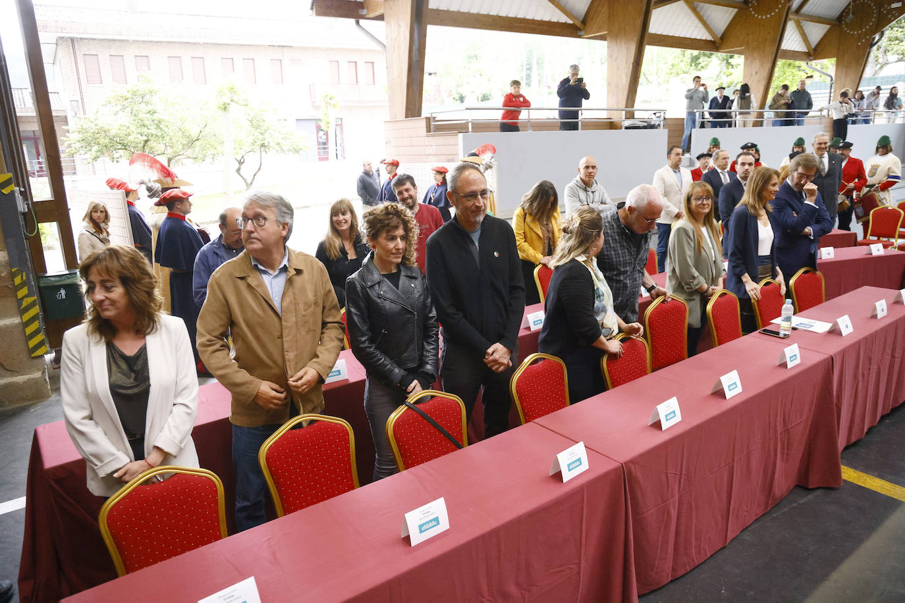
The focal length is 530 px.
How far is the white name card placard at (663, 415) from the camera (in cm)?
207.4
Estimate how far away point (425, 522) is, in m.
1.504
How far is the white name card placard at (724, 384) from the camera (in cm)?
230.3
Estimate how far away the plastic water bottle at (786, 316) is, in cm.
296.3
